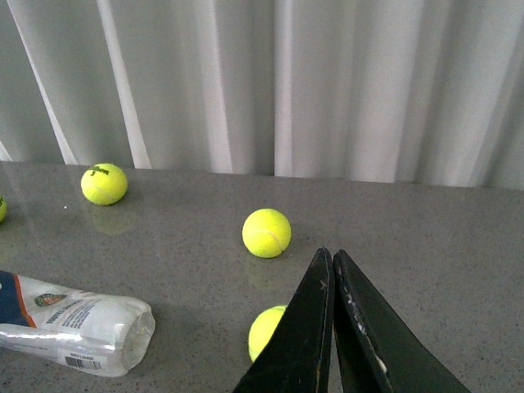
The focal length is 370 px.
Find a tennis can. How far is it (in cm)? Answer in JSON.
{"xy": [76, 327], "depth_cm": 33.4}
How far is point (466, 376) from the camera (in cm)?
37.3
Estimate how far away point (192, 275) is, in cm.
48.4
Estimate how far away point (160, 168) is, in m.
0.723
